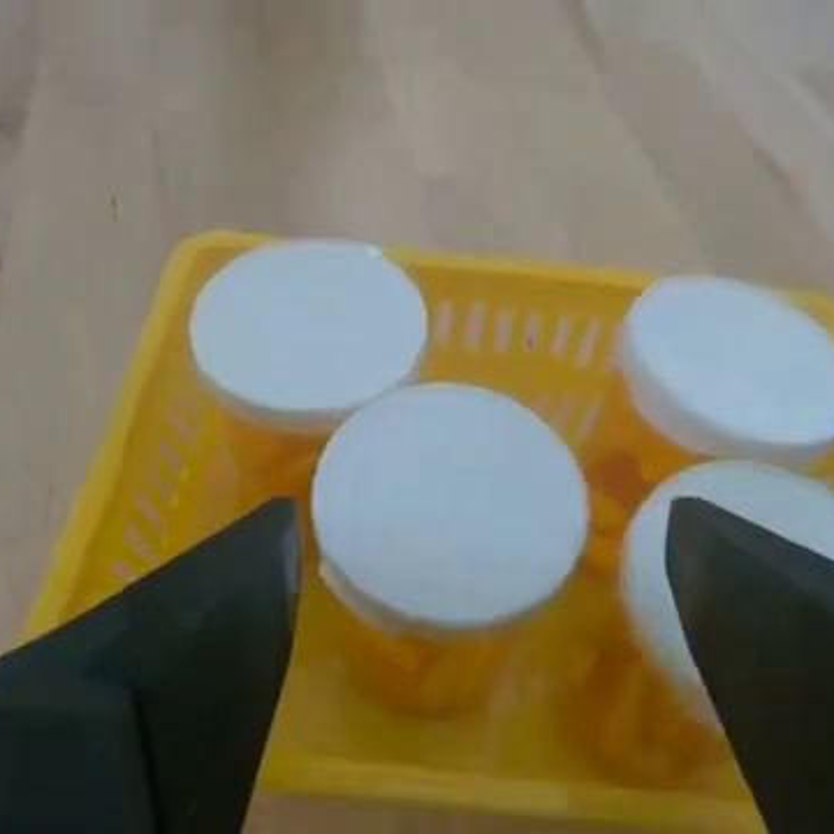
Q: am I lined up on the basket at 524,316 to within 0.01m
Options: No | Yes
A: No
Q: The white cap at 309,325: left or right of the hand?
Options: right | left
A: left
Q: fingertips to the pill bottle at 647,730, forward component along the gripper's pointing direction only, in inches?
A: 0.4in
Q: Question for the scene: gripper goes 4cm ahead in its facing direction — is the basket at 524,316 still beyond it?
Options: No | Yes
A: Yes
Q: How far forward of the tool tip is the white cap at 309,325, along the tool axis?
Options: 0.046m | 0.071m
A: 0.046m
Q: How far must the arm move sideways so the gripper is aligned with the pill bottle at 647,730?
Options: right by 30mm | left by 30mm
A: right by 30mm
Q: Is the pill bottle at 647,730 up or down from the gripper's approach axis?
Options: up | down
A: down
